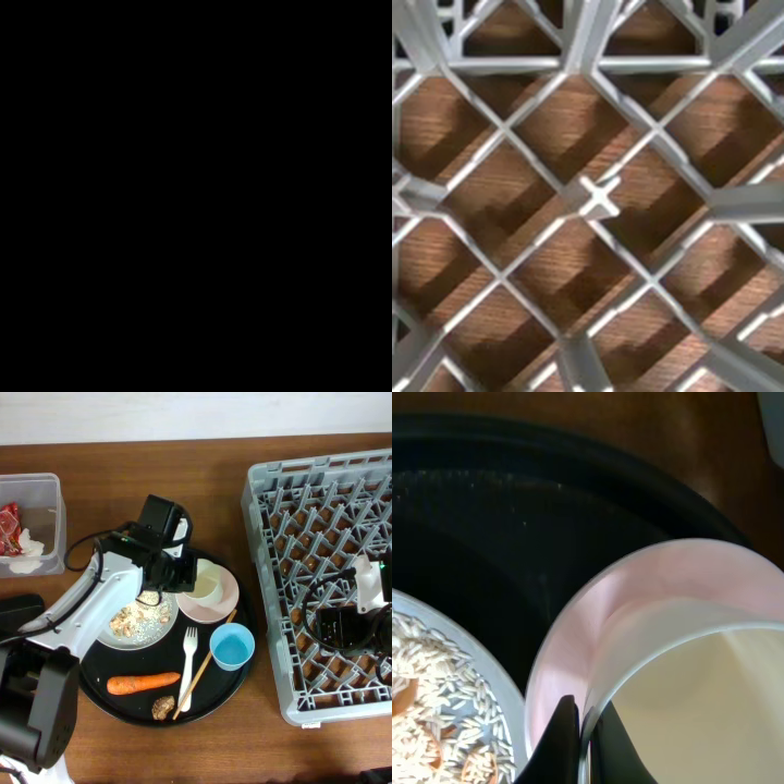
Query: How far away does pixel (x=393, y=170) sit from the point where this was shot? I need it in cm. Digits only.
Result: 24.2
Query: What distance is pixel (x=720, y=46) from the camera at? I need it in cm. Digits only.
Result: 24.6
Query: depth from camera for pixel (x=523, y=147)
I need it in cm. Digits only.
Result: 24.0
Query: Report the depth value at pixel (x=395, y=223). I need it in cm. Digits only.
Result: 24.9
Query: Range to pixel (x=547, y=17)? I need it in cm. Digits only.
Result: 25.9
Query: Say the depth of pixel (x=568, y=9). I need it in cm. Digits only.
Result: 25.0
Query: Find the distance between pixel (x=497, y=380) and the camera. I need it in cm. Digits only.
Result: 26.1
